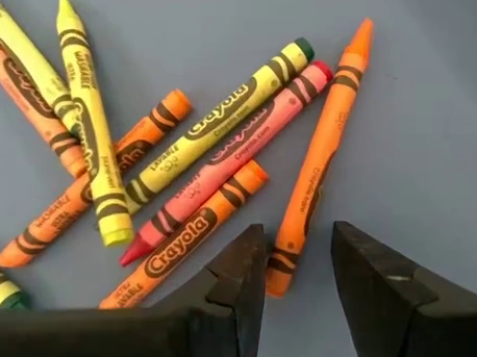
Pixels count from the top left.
- If the yellow crayon seen at (1,25) shifted slightly left in the frame, would the horizontal distance between the yellow crayon seen at (1,25) and the orange paper-wrapped crayon seen at (154,125) shrink?
= no
- To bring the orange paper-wrapped crayon seen at (154,125) into the middle of the view after focusing on the yellow crayon seen at (1,25), should I tell the operator to pan left or right?
= right
- Sorting by position in the frame with the highest in the image listed first, which of the yellow crayon seen at (1,25) or the orange paper-wrapped crayon seen at (154,125) comes first?
= the yellow crayon
